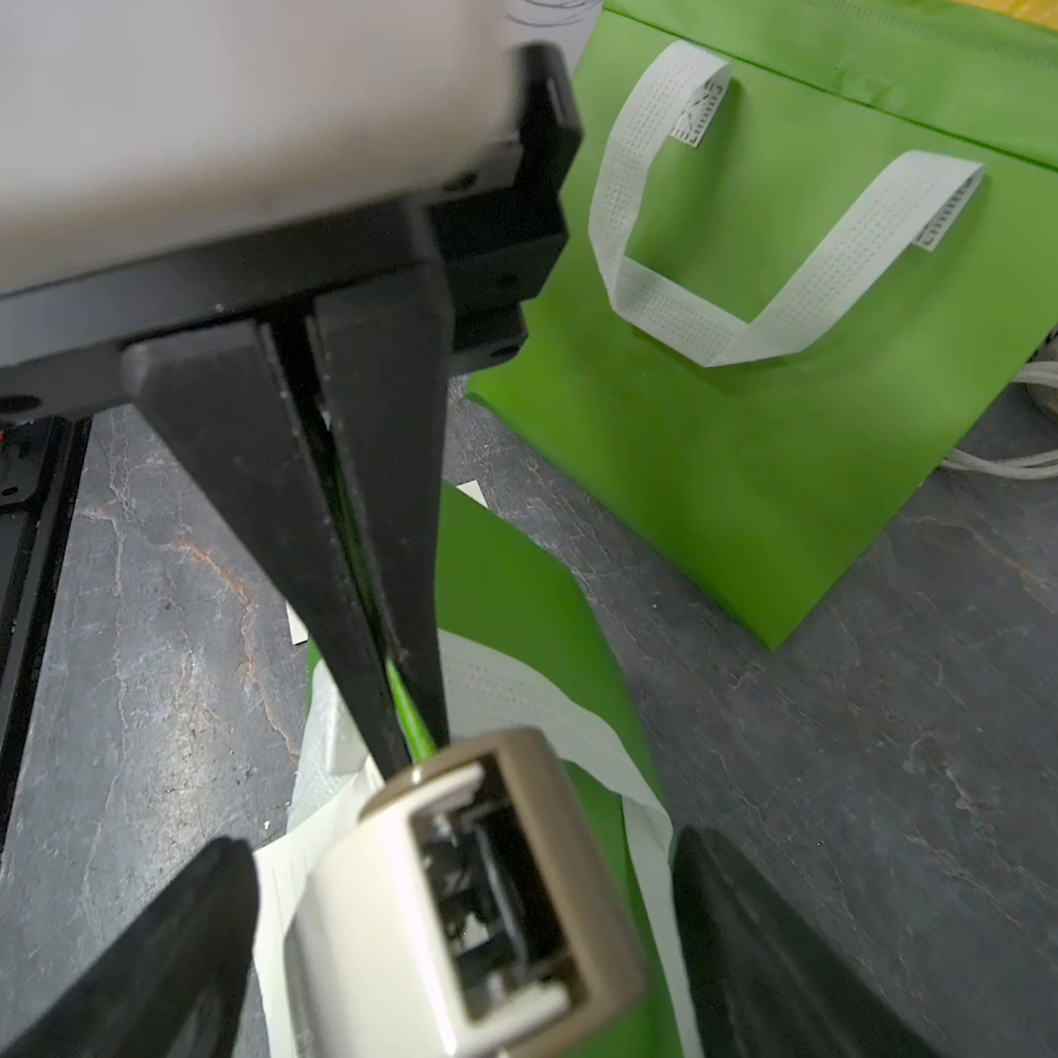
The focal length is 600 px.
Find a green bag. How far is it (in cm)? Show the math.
Location: (763, 462)
Edges: (597, 29), (1013, 373)
Size in the image = sqrt((1013 - 597)**2 + (373 - 29)**2) = 540 px
True size ~ 23.4 cm
Distance from the camera = focal length * true size / size in the image = 600 * 23.4 / 540 = 26.0 cm
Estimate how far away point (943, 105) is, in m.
0.23
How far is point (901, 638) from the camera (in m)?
0.34
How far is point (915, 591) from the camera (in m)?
0.36
